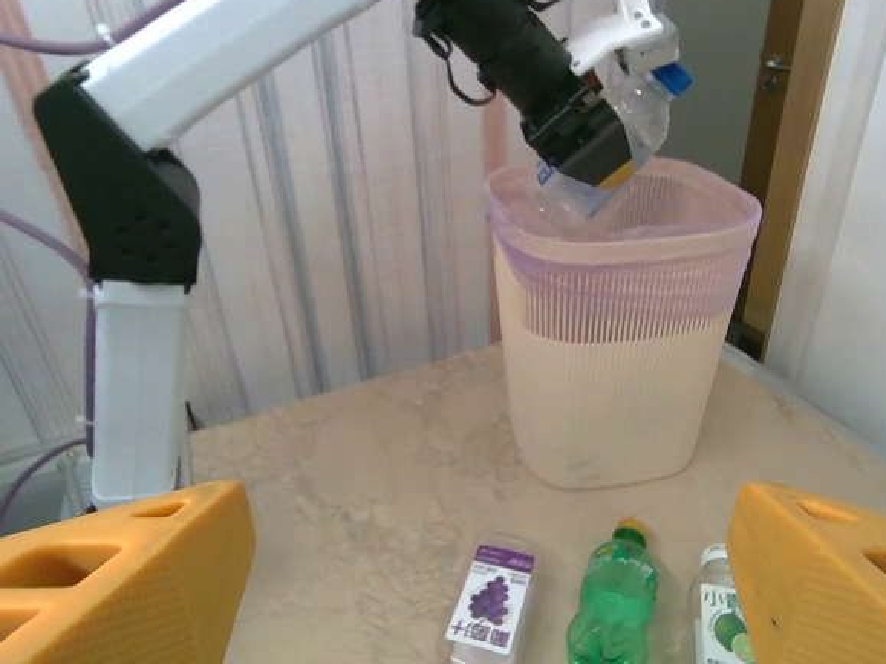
**Question:** Would a rule saying the gripper must be to the left of the bottle at pixel 606,632, in the camera's view, be satisfied?
**Answer:** yes

**Question:** Should a stitched panorama frame go on the right or left edge to reveal more space on the blue cap at pixel 675,78's side of the gripper?
**Answer:** right

**Question:** If this image were rotated 180 degrees, which side of the blue cap at pixel 675,78 would the gripper be on, right or left?
**Answer:** right

